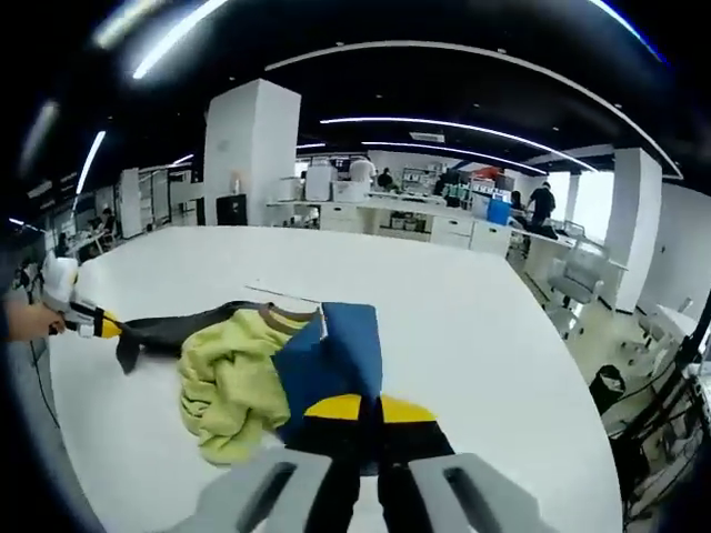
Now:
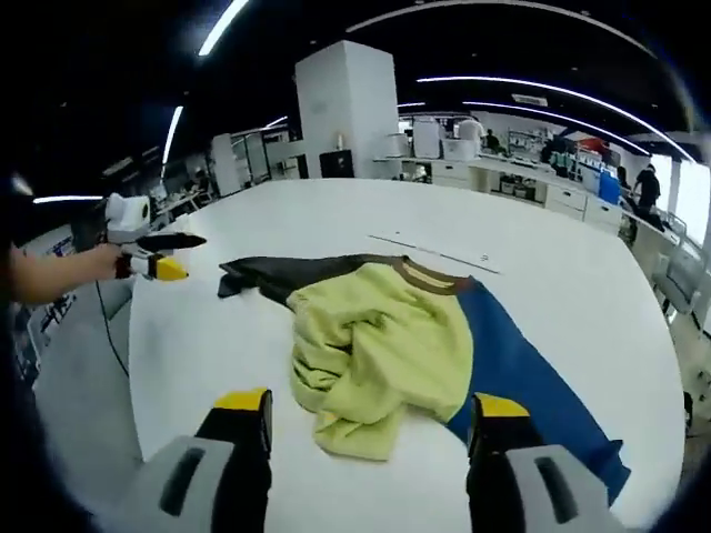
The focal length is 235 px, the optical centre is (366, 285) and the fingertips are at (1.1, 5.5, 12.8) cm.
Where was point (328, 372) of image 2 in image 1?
[203, 401]
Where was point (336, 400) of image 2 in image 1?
[207, 421]
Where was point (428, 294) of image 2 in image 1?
[281, 334]
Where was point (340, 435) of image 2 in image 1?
[216, 448]
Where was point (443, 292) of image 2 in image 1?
[293, 332]
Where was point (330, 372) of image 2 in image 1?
[204, 401]
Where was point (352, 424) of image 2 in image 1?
[224, 438]
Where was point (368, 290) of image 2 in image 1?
[234, 333]
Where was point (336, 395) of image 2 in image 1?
[207, 418]
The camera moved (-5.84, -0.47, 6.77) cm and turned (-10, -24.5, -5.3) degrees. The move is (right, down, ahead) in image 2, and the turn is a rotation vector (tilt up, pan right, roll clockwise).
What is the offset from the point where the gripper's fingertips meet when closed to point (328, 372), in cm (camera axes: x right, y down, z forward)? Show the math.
Same point in image 1: (203, 401)
Lens distortion: too large to triangulate
Depth ≈ 21.1 cm
Right of the camera ≈ -3.6 cm
Down from the camera ≈ 8.2 cm
From the fingertips = (right, down, depth) − fingertips = (-3.6, 8.2, 21.1) − (1.1, 5.5, 12.8) = (-4.7, 2.7, 8.3) cm
Between the fingers? no
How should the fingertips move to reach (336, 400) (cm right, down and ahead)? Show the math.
Same point in image 1: (207, 421)
Lens distortion: too large to triangulate
Depth ≈ 18.3 cm
Right of the camera ≈ -2.6 cm
Down from the camera ≈ 9.8 cm
From the fingertips = (right, down, depth) − fingertips = (-2.6, 9.8, 18.3) − (1.1, 5.5, 12.8) = (-3.7, 4.3, 5.5) cm
Between the fingers? no
